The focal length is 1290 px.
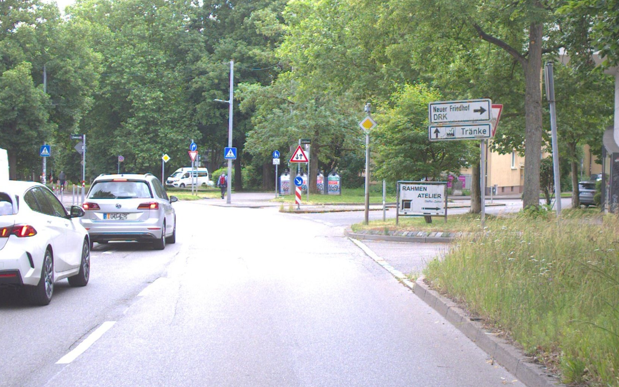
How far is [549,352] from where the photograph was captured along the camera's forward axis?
395 inches

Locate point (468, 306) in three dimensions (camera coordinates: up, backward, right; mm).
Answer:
(-1230, -14193, 1745)

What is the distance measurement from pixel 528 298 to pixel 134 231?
556 inches

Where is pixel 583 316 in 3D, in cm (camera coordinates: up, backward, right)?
(-100, -1056, 223)

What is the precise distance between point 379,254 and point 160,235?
4.43m

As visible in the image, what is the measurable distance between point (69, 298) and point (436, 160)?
2060 cm

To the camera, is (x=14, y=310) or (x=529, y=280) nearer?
(x=529, y=280)

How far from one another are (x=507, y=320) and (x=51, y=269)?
5.58 metres

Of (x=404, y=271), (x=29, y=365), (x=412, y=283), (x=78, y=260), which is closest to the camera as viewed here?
(x=29, y=365)

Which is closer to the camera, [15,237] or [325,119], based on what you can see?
[15,237]

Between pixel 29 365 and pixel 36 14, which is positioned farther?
pixel 36 14

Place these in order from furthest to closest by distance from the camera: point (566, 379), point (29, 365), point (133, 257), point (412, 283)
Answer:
1. point (133, 257)
2. point (412, 283)
3. point (29, 365)
4. point (566, 379)

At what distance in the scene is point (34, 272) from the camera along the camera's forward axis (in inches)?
566

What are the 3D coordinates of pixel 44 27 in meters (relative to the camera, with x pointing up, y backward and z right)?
(8.91, -69.65, -14.29)

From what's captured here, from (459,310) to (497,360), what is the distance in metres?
3.00

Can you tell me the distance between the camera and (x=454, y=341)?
1234 cm

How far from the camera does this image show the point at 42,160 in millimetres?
73235

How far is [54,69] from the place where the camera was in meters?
71.4

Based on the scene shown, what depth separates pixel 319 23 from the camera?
155ft

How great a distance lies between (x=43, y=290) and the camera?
14.4m

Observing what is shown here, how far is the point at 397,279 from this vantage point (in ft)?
65.6

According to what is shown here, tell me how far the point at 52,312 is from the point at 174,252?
11.8 metres

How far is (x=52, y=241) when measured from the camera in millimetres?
14828
